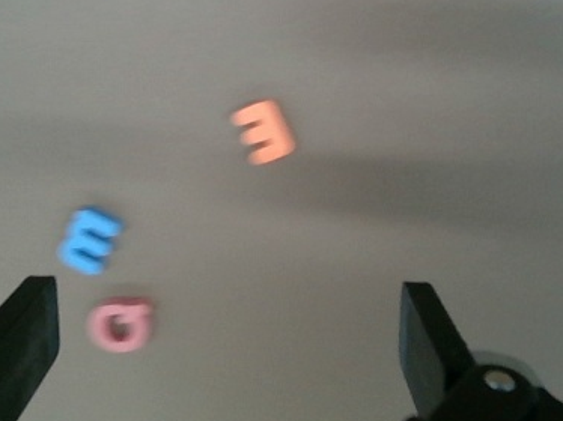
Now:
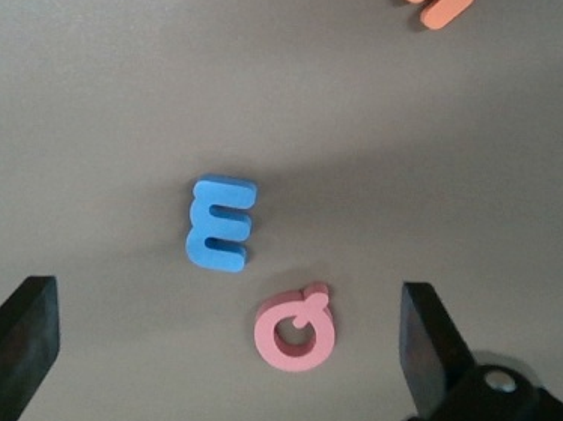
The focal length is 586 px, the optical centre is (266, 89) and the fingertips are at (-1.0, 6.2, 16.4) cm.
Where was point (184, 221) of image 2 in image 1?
[61, 233]
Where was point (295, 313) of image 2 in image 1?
[124, 313]
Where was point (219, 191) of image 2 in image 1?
[93, 220]
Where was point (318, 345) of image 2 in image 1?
[133, 338]
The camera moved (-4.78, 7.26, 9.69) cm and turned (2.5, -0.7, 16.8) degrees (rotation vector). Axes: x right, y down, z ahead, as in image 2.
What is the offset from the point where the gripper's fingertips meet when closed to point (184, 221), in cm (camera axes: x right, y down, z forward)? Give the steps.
Same point in image 1: (61, 233)
Lens distortion: small
Without the rotation = (61, 233) rotated by (-2.5, 0.7, -16.8) degrees = (121, 312)
Parallax in y = 312 - 221 = 91 px
Pixels from centre = 312 - 89 = 223 px
Depth = (focal length * move down - pixels from centre * move ahead) / parallax = (586 * 7.26 - 223 * 9.69) / 91 = (4254.36 - 2160.87) / 91 = 2093.49 / 91 = 23.0 cm
Right of the camera = (x - centre x) * depth / focal length = (184 - 266) * 23.0 / 586 = -3.2 cm
Down from the camera = (y - centre y) * depth / focal length = (221 - 89) * 23.0 / 586 = 5.2 cm
From the fingertips = (right, down, depth) - fingertips = (-3.2, 5.2, 23.0) - (-1.0, 6.2, 16.4) = (-2.2, -1.0, 6.6) cm
Would the fingertips close on that exact spot? no
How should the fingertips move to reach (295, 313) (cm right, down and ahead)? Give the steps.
Same point in image 1: (124, 313)
Lens distortion: small
Without the rotation = (124, 313) rotated by (-2.5, 0.7, -16.8) degrees = (204, 373)
Parallax in x = 204 - 295 = -91 px
Pixels from centre = 204 - 266 = -62 px
Depth = (focal length * move right - pixels from centre * move ahead) / parallax = (586 * (-4.78) - (-62) * 9.69) / (-91) = (-2801.08 - (-600.78)) / (-91) = -2200.3 / (-91) = 24.2 cm
Right of the camera = (x - centre x) * depth / focal length = (295 - 266) * 24.2 / 586 = 1.2 cm
Down from the camera = (y - centre y) * depth / focal length = (313 - 89) * 24.2 / 586 = 9.3 cm
From the fingertips = (right, down, depth) - fingertips = (1.2, 9.3, 24.2) - (-1.0, 6.2, 16.4) = (2.2, 3.1, 7.8) cm
Would the fingertips close on that exact spot? no
